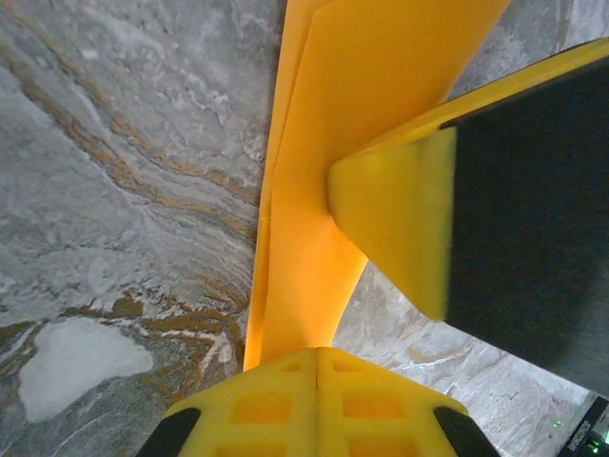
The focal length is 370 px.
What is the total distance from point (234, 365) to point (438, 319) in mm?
49

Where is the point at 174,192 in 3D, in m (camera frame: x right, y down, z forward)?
(-0.026, -0.007, 0.071)

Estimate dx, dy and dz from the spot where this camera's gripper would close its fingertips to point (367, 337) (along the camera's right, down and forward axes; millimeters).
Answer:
(17, 0, 27)

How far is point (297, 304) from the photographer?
0.315 feet

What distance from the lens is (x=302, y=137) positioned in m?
0.085

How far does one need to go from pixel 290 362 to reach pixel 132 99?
0.197ft

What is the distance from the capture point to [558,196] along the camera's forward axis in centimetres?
5.1

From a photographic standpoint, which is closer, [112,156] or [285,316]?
[112,156]

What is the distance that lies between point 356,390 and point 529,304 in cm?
3.4

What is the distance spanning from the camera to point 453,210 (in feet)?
0.201

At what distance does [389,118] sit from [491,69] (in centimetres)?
5.8

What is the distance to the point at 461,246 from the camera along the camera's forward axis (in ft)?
0.204

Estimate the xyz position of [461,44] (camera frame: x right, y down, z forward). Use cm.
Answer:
(4.2, -5.1, 10.3)

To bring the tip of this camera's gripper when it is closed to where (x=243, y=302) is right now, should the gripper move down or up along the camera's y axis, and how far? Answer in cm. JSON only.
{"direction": "up", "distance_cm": 1.8}

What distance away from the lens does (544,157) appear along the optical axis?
5.1 cm

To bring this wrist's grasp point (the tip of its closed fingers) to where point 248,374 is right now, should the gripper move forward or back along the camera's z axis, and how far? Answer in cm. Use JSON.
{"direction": "back", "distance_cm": 1.7}

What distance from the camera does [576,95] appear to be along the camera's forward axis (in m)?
0.047

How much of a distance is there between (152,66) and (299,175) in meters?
0.037

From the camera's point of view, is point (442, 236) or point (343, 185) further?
point (343, 185)

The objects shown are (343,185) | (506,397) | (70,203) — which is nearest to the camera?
(70,203)

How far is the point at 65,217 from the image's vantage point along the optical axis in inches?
2.40

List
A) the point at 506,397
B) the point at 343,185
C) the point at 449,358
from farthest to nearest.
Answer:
1. the point at 506,397
2. the point at 449,358
3. the point at 343,185

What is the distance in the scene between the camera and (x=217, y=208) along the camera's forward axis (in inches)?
3.05

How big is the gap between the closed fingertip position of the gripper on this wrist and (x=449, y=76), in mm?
87

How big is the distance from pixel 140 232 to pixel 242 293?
2.7cm

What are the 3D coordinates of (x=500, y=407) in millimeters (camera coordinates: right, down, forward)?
(111, 104, 215)

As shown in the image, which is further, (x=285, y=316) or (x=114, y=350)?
(x=285, y=316)
